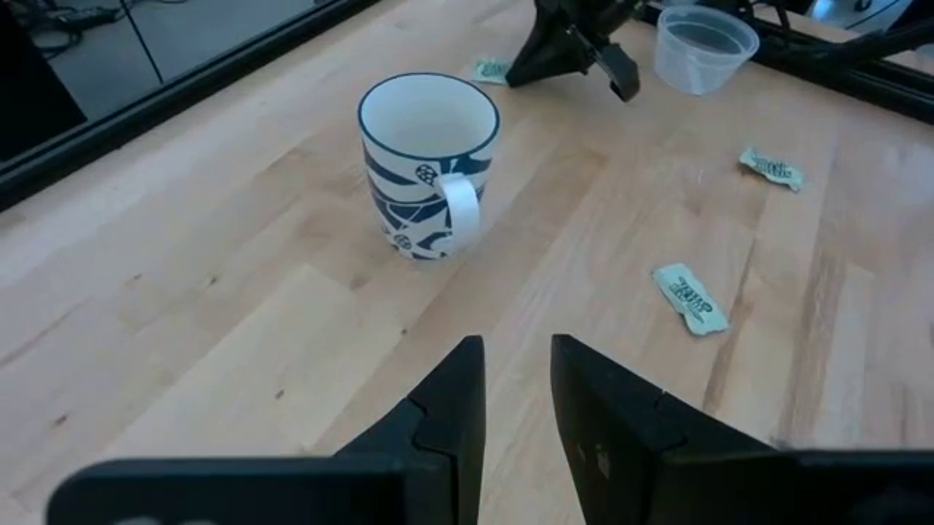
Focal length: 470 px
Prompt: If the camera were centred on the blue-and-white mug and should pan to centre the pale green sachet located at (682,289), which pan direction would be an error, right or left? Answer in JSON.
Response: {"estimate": "left"}

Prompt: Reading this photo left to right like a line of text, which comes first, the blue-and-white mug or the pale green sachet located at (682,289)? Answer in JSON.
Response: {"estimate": "the blue-and-white mug"}

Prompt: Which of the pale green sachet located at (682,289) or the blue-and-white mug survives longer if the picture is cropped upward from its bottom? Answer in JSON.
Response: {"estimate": "the blue-and-white mug"}

